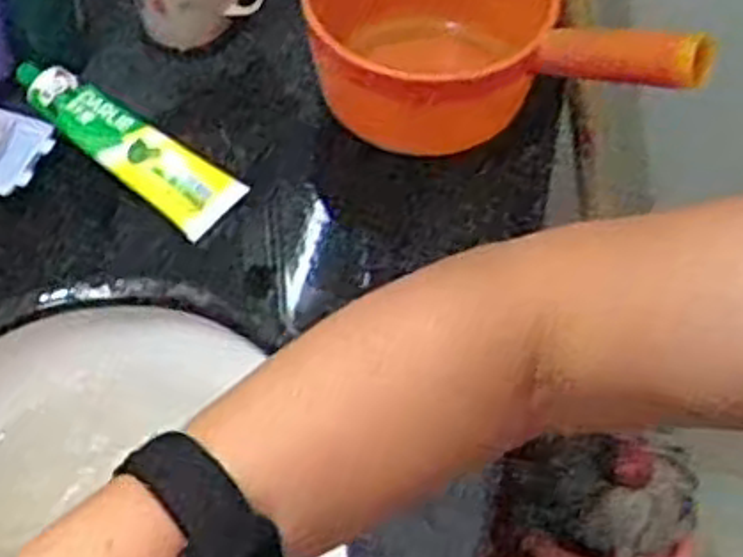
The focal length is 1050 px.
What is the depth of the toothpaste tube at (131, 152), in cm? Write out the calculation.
Edge pixels: (29, 63), (220, 221)
Real size ≈ 18.0 cm
Size in pixels = √((220 − 29)² + (221 − 63)²) = 248 px
Distance from the camera = focal length × real size ÷ size in pixels = 1050 × 18.0 ÷ 248 = 76.2 cm
